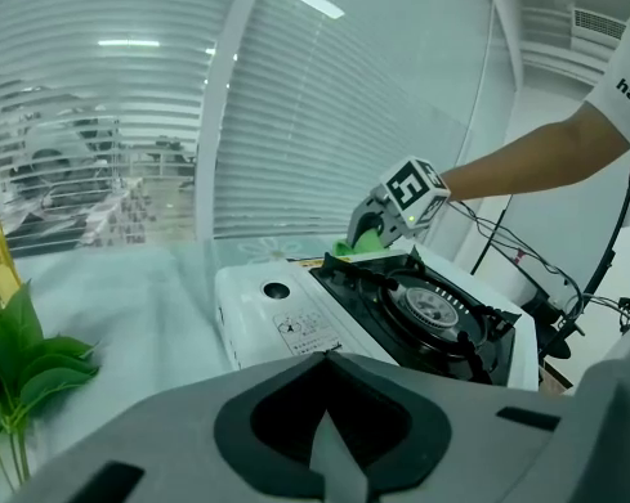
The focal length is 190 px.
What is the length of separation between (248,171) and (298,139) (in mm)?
136

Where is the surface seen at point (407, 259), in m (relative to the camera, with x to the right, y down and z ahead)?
(0.152, 0.012, 0.301)

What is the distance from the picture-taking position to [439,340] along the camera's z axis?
0.462ft

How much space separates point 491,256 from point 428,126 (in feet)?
4.628

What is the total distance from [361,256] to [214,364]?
224 millimetres

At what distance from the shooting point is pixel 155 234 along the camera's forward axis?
1.044 feet

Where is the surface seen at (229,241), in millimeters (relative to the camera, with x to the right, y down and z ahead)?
(-179, -22, 392)

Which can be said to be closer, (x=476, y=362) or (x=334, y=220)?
(x=476, y=362)

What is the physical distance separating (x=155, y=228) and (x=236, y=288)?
29.7cm

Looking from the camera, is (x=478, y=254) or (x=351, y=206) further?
(x=478, y=254)

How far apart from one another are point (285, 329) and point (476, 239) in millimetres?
1886

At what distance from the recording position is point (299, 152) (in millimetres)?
425

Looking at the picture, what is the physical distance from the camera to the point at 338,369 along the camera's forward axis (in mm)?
87

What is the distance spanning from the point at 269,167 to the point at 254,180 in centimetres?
4.5

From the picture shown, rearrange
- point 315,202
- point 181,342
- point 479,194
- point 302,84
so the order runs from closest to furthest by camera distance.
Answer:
point 181,342 < point 479,194 < point 302,84 < point 315,202

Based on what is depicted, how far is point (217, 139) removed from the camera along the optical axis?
297mm

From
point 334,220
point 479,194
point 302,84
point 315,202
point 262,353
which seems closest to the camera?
point 262,353

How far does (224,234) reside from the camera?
1.387ft

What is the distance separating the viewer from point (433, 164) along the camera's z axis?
2.408ft

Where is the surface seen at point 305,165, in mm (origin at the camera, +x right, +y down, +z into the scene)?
(-22, -211, 451)

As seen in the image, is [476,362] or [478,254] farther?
[478,254]

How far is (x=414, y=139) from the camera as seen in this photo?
0.598m

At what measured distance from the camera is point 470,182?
247 mm
